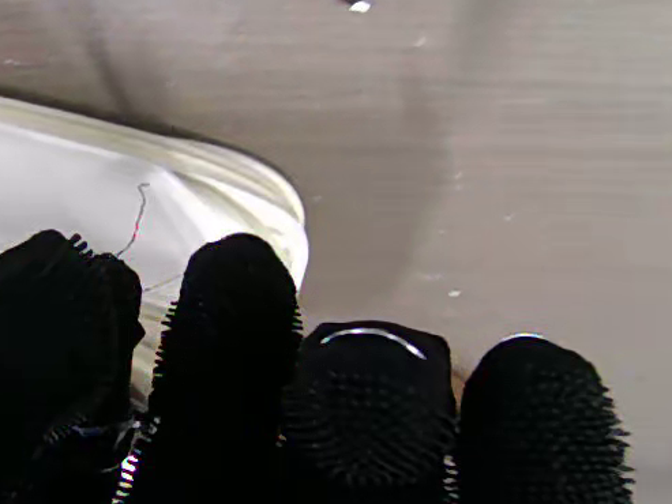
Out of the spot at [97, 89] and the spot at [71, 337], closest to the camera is the spot at [71, 337].
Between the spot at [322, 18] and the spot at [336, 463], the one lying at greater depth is the spot at [322, 18].
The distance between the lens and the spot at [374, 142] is 27.1 cm.
